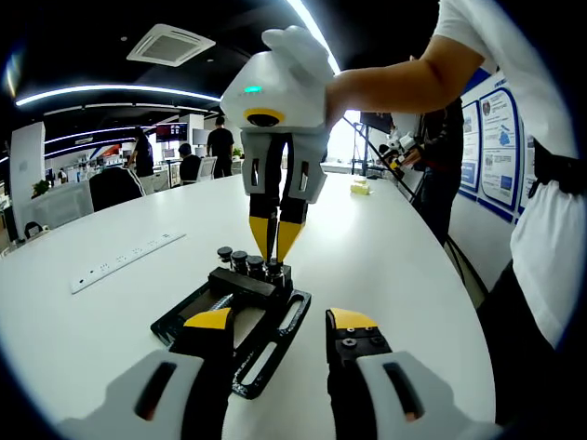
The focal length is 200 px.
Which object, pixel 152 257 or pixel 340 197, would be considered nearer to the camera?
pixel 152 257

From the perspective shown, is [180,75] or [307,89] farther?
[180,75]

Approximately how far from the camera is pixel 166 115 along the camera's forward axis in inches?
200.86

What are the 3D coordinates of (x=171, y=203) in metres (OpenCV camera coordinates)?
(-0.465, -0.065, 0.645)

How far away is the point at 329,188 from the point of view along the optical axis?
99.5 centimetres

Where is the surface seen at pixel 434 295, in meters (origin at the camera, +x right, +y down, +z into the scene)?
(0.213, 0.112, 0.222)

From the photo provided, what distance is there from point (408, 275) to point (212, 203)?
62.5 centimetres

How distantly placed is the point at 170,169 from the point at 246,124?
11.875 feet

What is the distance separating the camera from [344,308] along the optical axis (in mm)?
218

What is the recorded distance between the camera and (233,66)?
10.151ft

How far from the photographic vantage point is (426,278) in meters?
0.26

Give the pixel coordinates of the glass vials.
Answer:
(241, 268)

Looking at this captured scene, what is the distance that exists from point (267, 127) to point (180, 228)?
387 millimetres

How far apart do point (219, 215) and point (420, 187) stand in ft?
2.99

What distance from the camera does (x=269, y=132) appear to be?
0.539 feet

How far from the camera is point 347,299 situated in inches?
9.19

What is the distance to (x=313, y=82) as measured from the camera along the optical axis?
109 mm

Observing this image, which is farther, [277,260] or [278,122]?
[277,260]
